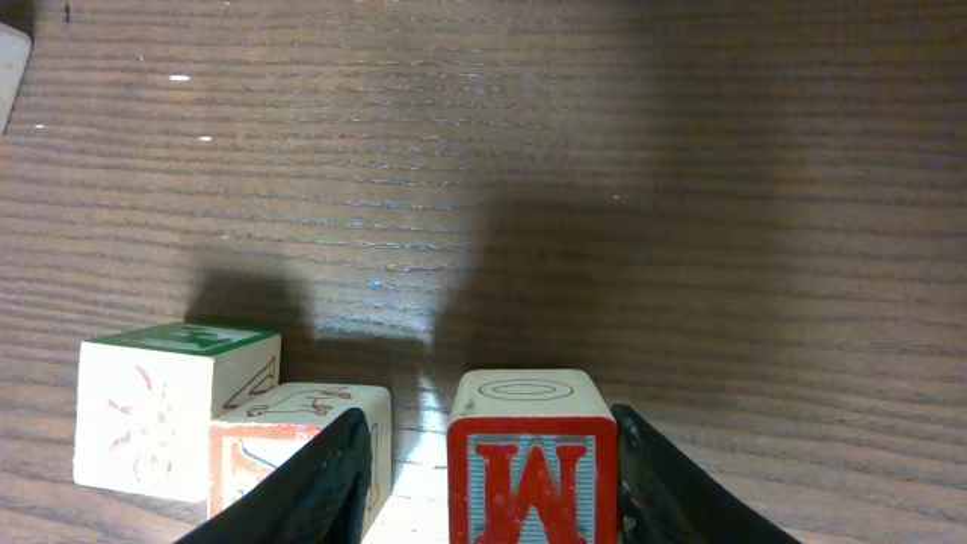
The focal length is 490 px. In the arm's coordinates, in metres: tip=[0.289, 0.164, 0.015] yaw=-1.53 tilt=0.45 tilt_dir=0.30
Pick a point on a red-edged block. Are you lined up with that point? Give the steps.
Red-edged block: at (532, 435)
Spot straight below the gripper: (478, 449)
Error right in the picture ≈ 0.010 m
Error up in the picture ≈ 0.008 m
Picture right, in the arm's axes = (cos(yaw), sin(yaw)) = (cos(-1.53), sin(-1.53)) = (0.041, -0.999)
Picture up, in the arm's axes = (-sin(yaw), cos(yaw)) = (0.999, 0.041)
Move = error right × picture right + error up × picture up = 0.010 × (0.041, -0.999) + 0.008 × (0.999, 0.041) = (0.008, -0.010) m
New position = tip + move = (0.289, 0.164) + (0.008, -0.010) = (0.297, 0.154) m
Distance to move = √(0.008² + (-0.010)²) = 0.013 m
Lined up (within 0.02 m)? 0.013 < 0.02, so yes
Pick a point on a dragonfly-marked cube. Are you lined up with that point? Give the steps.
Dragonfly-marked cube: at (169, 375)
Spot straight below the gripper: (478, 449)
Error right in the picture ≈ -0.064 m
Error up in the picture ≈ 0.013 m
Picture right, in the arm's axes = (cos(yaw), sin(yaw)) = (cos(-1.53), sin(-1.53)) = (0.041, -0.999)
Picture up, in the arm's axes = (-sin(yaw), cos(yaw)) = (0.999, 0.041)
Move = error right × picture right + error up × picture up = -0.064 × (0.041, -0.999) + 0.013 × (0.999, 0.041) = (0.010, 0.064) m
New position = tip + move = (0.289, 0.164) + (0.010, 0.064) = (0.299, 0.228) m
Distance to move = √(0.010² + 0.064²) = 0.065 m
Lined up (within 0.02 m)? 0.065 ≥ 0.02, so no
